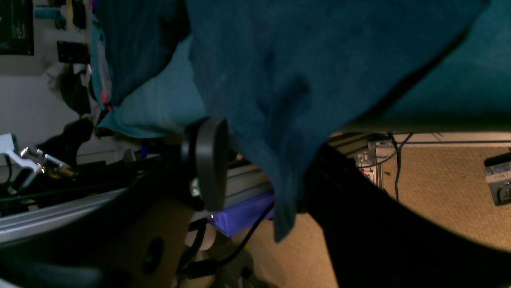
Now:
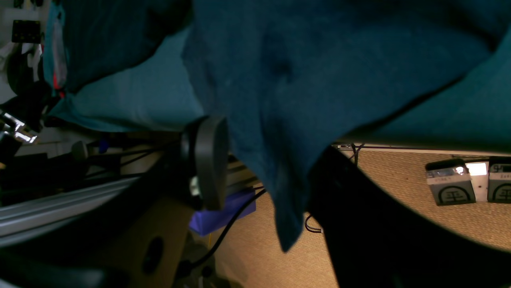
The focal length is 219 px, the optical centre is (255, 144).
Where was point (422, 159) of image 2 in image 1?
[480, 154]
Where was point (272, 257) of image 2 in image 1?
[310, 261]
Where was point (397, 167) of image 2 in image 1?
[451, 164]
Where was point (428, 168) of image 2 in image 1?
[486, 164]
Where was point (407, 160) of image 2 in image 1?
[463, 156]
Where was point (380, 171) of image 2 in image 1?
[429, 169]
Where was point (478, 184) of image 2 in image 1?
out of view
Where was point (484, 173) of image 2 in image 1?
out of view
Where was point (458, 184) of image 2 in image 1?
out of view
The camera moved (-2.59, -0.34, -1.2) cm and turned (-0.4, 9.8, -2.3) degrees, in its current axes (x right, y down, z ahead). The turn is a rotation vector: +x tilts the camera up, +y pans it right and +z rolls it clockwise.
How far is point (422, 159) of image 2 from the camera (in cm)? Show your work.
In image 1: (480, 154)
Lens distortion: small
Without the rotation = (480, 154) rotated by (0.4, -9.8, 2.3) degrees = (413, 158)
Parallax in x = 413 - 422 = -9 px, too small to triangulate
Depth by eye: about 71.6 cm
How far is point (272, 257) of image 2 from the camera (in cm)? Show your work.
In image 1: (310, 261)
Lens distortion: small
Without the rotation = (310, 261) rotated by (0.4, -9.8, 2.3) degrees = (267, 257)
Parallax in x = 267 - 272 = -5 px, too small to triangulate
Depth by eye: about 109.2 cm
